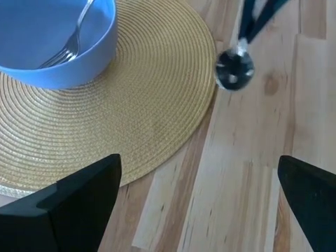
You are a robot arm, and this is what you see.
<question>Sideways, where's the fork at (73, 42) compared to the fingertips?</question>
<answer>Just about 16.0cm to the left.</answer>
<question>If I'm looking through this camera, how far away is the fork at (73, 42)?</question>
<answer>I'd estimate 30.5cm.</answer>
<question>What is the forward (approach-axis) distance from the jaw tips to the placemat at (133, 105)?</question>
<answer>Approximately 18.2cm.</answer>
<question>I need to center on the placemat at (133, 105). Shift left or right?</question>
<answer>Left, as far as I can tell.</answer>
<question>How far do you have to raise or lower the gripper, in its own frame, to point straight at the fork at (73, 42)?</question>
<answer>Move 6.1cm up.</answer>
